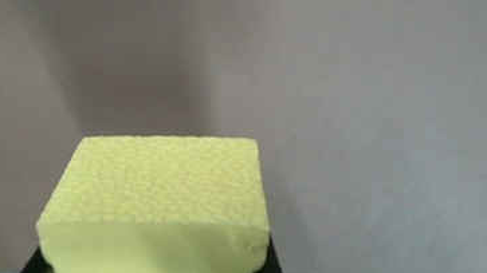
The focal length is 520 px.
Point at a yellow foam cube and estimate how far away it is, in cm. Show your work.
Pixel: (154, 225)
Edge pixels: (47, 260), (263, 260)
Size in pixels = 263 − 47 = 216 px
Physical size ≈ 5.4 cm
Distance = focal length × physical size ÷ size in pixels = 520 × 5.4 ÷ 216 = 13.0 cm
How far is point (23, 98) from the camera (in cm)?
27.4
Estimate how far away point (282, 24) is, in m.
0.248
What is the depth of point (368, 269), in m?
0.268
